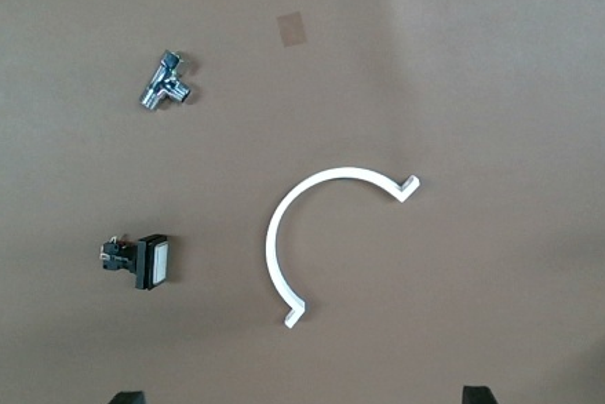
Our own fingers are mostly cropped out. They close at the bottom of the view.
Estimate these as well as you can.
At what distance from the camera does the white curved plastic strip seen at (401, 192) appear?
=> roughly 0.533 m
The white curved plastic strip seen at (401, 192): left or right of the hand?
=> right
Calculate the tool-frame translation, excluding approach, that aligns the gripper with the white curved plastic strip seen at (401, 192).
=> 0.070 m to the right, 0.035 m up
